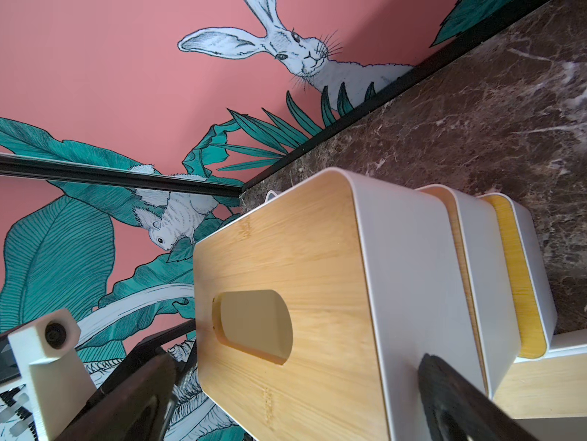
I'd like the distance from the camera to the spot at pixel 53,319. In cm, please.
Its depth is about 17.6 cm.

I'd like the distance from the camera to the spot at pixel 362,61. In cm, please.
Its depth is about 37.3 cm.

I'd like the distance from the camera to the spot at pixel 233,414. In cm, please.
Its depth is about 17.0 cm.

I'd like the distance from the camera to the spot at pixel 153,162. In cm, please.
Its depth is about 62.8 cm.

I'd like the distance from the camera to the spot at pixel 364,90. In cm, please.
Its depth is about 43.3 cm.

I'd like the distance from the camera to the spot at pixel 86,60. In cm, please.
Its depth is about 33.9 cm.

